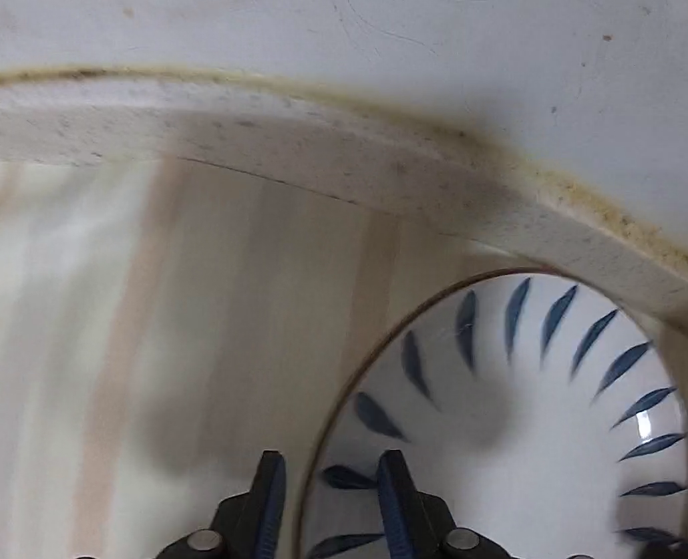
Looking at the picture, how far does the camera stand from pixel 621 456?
0.15m

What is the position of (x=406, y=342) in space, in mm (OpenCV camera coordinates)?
(21, 21, 136)

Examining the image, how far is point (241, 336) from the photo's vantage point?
0.13 metres

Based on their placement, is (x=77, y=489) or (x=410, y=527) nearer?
(x=410, y=527)

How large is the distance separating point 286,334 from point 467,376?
2.69 inches

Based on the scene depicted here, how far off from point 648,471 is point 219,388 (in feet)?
0.65

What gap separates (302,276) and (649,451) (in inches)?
7.19

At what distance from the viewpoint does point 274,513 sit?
0.277ft

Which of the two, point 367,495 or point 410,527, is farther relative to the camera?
point 367,495

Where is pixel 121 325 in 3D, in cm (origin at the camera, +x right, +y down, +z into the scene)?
(-7.6, 1.3, 12.6)

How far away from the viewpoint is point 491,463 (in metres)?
0.14

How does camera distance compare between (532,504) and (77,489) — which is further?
(532,504)

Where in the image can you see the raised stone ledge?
[260,129]

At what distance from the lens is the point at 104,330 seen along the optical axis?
12.4 centimetres

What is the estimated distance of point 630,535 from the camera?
0.13 metres

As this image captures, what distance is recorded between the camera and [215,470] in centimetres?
11.7

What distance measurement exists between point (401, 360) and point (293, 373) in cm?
3.7

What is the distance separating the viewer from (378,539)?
10.7 cm
